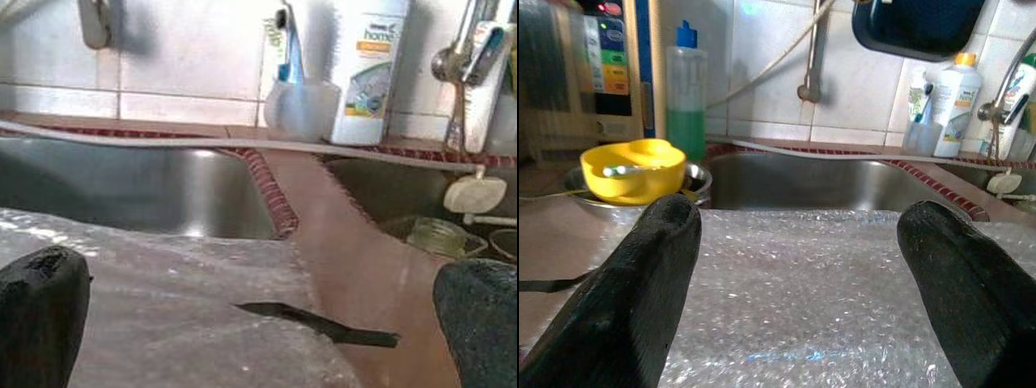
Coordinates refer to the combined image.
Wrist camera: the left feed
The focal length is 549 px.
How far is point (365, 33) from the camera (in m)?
0.66
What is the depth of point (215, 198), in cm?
68.7
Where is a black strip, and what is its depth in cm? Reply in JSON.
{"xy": [317, 322], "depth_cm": 30.5}
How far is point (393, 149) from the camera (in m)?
0.73
